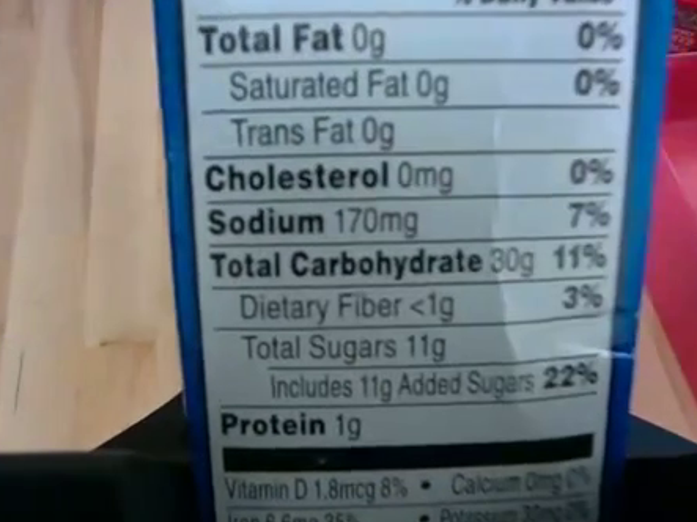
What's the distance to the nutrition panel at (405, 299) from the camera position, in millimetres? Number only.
49
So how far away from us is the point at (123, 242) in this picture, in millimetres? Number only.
327
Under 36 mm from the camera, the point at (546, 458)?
No
